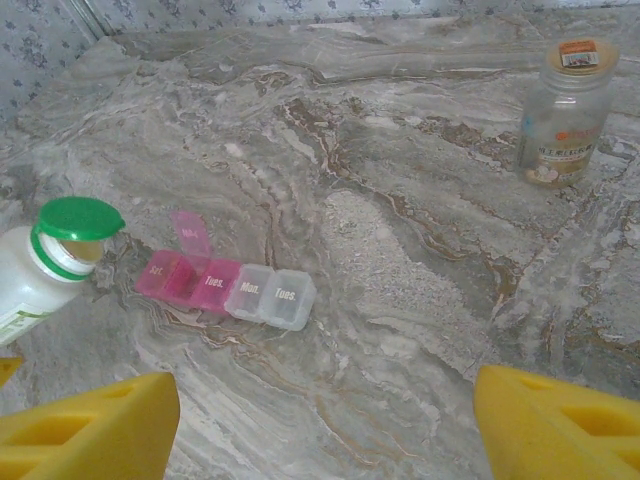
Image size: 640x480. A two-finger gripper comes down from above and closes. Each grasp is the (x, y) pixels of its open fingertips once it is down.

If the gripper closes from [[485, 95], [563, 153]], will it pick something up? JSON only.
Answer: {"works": false, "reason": "misses"}

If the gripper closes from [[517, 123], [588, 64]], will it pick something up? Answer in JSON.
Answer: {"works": true}

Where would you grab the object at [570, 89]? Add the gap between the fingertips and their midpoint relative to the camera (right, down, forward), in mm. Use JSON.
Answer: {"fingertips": [[517, 76], [623, 129]], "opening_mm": 81, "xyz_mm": [160, -92, 254]}

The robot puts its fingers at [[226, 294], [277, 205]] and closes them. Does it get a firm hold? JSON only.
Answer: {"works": false, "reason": "misses"}

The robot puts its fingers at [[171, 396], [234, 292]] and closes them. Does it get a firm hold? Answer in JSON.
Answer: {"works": false, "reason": "finger_hits_object"}

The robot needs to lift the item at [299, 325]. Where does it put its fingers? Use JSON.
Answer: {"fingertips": [[194, 340], [252, 249]]}

